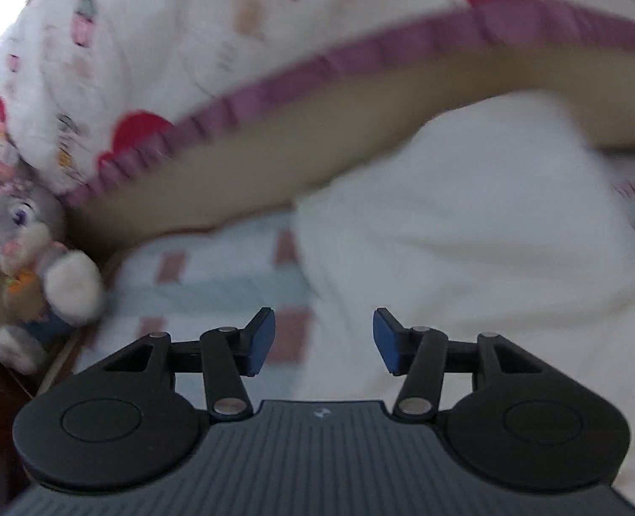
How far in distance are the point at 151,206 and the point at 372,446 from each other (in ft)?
1.892

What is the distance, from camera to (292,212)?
18.50 inches

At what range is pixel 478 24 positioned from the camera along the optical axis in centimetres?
20.8

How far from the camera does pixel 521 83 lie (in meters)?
0.247

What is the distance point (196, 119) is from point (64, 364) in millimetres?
475

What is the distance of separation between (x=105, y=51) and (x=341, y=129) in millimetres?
356

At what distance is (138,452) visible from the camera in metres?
0.045

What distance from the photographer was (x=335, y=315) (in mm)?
337

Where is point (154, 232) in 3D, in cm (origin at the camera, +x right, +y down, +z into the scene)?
(-33.0, -5.2, 58.0)

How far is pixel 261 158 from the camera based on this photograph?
1.334 feet

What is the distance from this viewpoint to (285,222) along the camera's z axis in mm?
464

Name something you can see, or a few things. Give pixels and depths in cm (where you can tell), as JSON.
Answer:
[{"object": "tan band", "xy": [359, 120]}, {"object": "white garment", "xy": [465, 242]}, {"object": "grey stuffed rabbit", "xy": [29, 242]}, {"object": "pale checked sheet", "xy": [215, 285], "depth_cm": 43.4}, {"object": "white quilt", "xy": [169, 56], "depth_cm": 29.6}]

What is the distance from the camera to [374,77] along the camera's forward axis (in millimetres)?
285

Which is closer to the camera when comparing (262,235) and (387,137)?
(387,137)

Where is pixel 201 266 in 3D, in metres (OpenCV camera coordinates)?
(-0.180, 0.014, 0.470)

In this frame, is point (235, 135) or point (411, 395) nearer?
point (411, 395)

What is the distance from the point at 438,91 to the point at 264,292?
31.4cm
